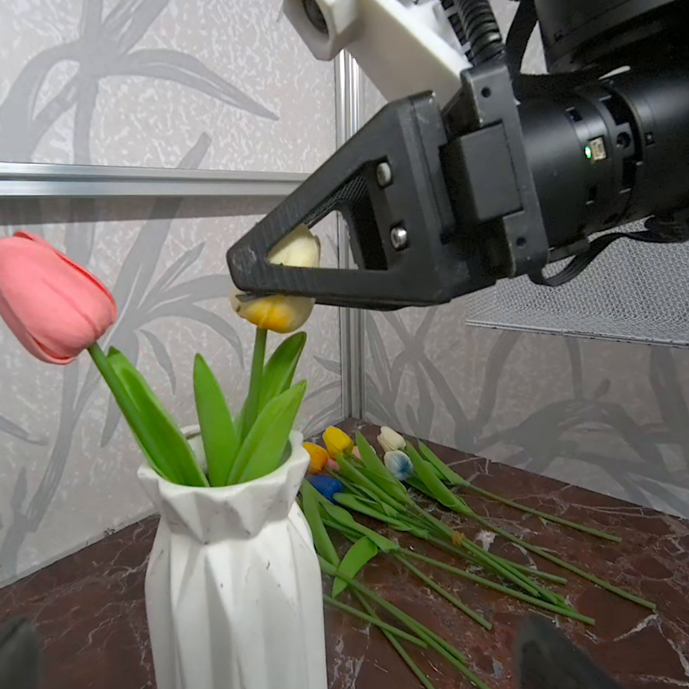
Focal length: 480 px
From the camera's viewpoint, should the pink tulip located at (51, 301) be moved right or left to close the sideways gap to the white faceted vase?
right
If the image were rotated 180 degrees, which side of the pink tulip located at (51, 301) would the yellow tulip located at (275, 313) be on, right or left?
left
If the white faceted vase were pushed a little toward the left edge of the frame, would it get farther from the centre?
yes
